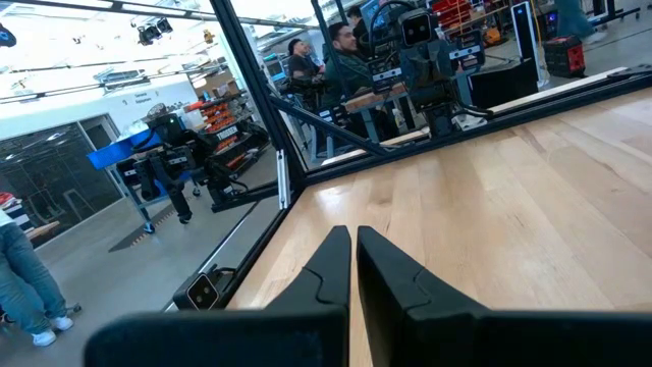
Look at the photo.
How far is point (611,153) from where the picture was taken?
I'd estimate 43.5 cm.
How far is point (62,163) from where the picture was taken?
I'd estimate 477.1 cm.
How far is point (98,35) from where the picture was taken?
I'd estimate 487.3 cm.
How far is point (610,173) from where the picture was taken?
I'd estimate 39.6 cm.
How far is point (19,135) from where the picture was taken?
I'd estimate 448.9 cm.
How far is point (510,142) from where the picture was taken?
I'd estimate 59.2 cm.
Tell me if point (442,152) is beyond 100 cm from the camera. Answer yes or no.
no
Please give distance of point (19,135) from point (610,173).
It comes to 615.1 cm.
